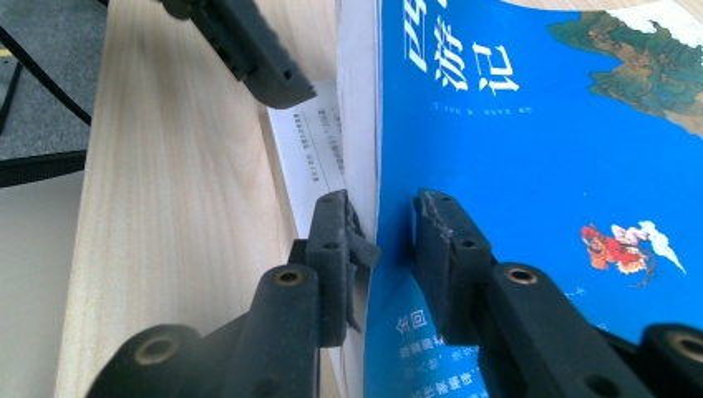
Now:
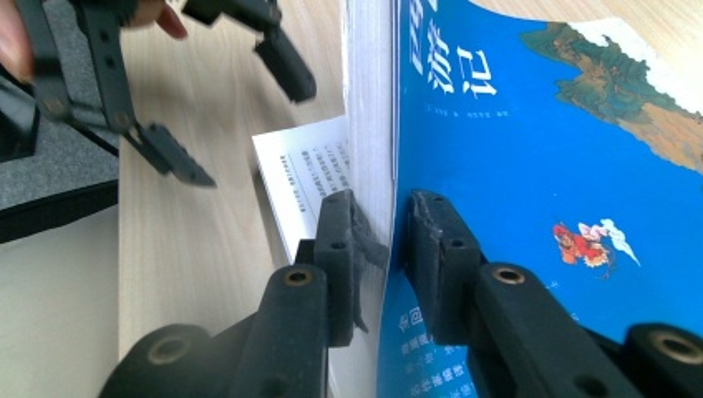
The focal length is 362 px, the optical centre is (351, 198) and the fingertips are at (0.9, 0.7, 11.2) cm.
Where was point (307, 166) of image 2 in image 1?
[323, 127]
